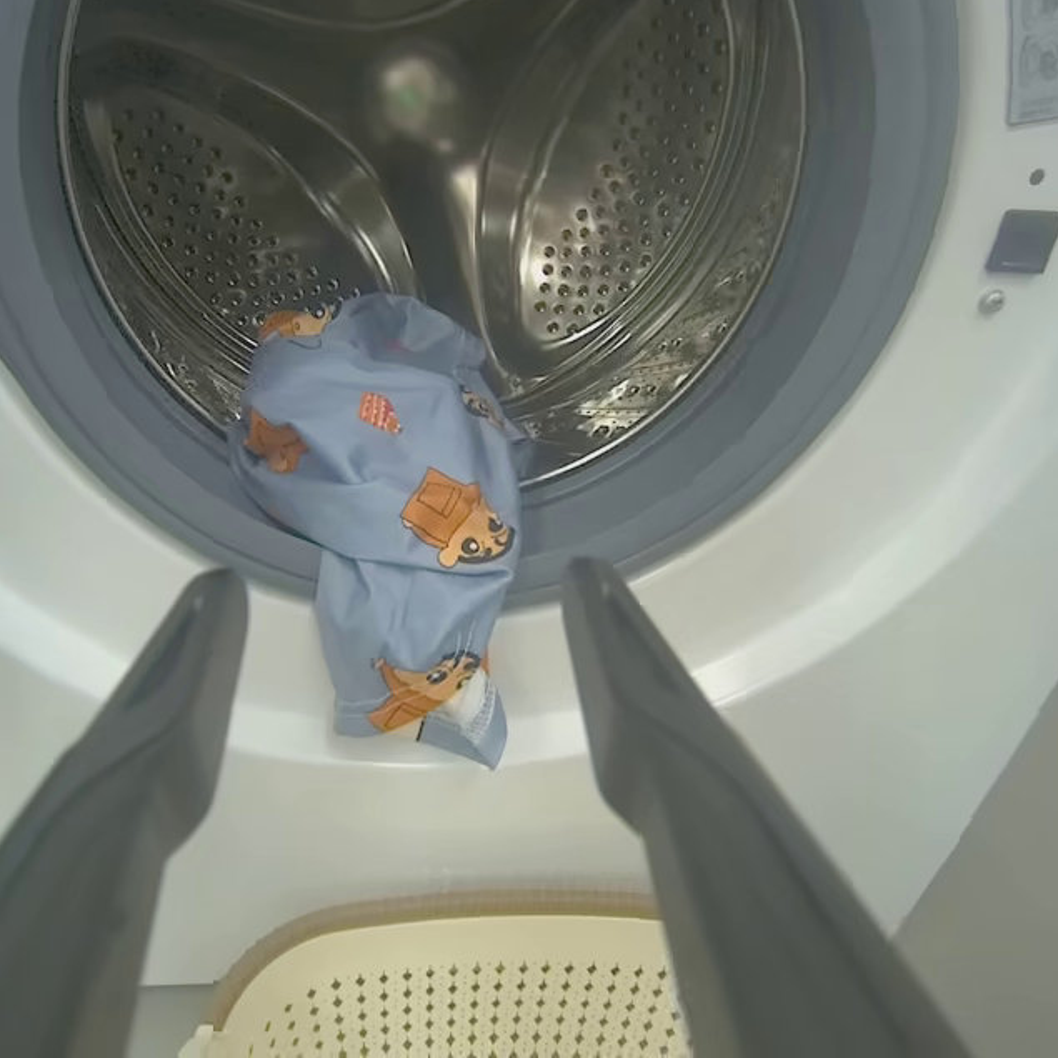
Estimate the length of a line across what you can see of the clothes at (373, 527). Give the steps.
Actual span ≈ 21.6 cm
Edges: (370, 735), (378, 293)
Span in the image = √((378 - 370)² + (735 - 293)²) = 442 px
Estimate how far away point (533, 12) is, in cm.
55.5
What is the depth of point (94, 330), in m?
0.317
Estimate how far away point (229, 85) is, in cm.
57.1
